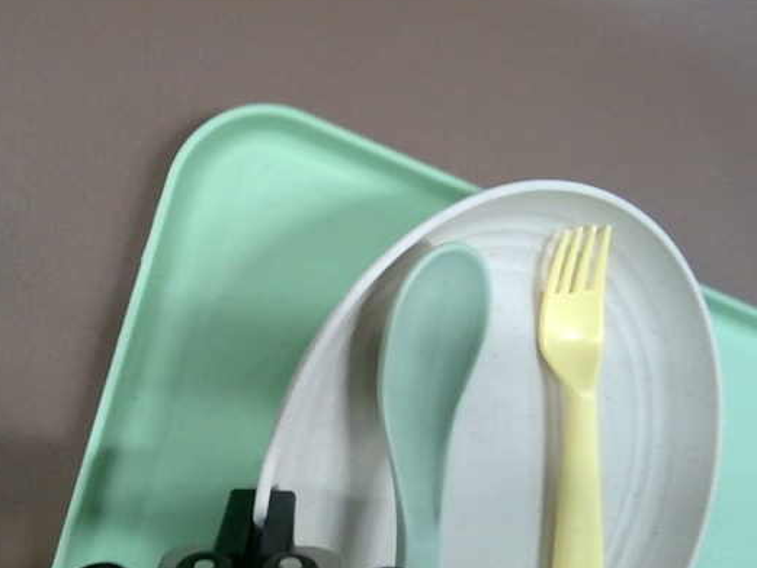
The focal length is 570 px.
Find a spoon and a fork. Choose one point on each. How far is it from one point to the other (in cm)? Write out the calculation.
Spoon: pixel (439, 318), depth ≈ 16.6 cm
Fork: pixel (574, 291), depth ≈ 18.1 cm
Offset across the image ≈ 4.9 cm
Depth offset = 18.1 − 16.6 = 1.5 cm
Total distance = √(offset across the image² + depth offset²) = √(4.9² + 1.5²) = 5.1 cm
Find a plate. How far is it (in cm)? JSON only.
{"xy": [658, 381], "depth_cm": 19.9}
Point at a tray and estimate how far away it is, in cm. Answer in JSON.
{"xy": [244, 265], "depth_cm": 18.6}
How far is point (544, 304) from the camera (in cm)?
18.5
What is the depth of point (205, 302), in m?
0.184
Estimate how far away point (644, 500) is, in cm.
20.6
